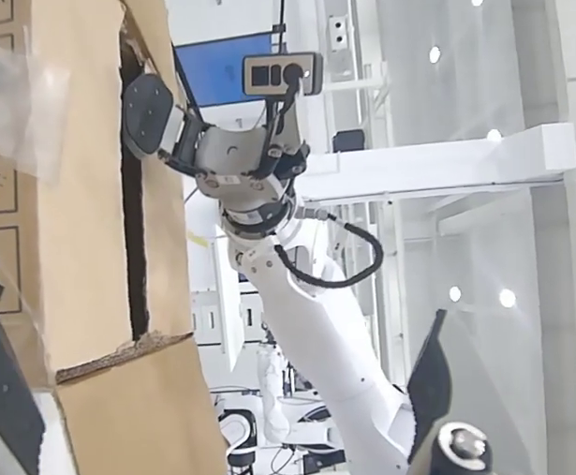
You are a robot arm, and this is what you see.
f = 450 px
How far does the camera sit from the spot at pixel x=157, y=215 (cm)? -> I'd estimate 37.2 cm.
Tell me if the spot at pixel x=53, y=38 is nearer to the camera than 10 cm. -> Nope
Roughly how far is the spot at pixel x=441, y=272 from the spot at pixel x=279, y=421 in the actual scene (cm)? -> 542.5 cm or so.
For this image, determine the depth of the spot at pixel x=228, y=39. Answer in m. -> Its depth is about 4.261 m.
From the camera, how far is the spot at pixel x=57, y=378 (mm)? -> Estimated at 156 mm.
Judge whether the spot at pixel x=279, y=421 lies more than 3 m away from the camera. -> Nope
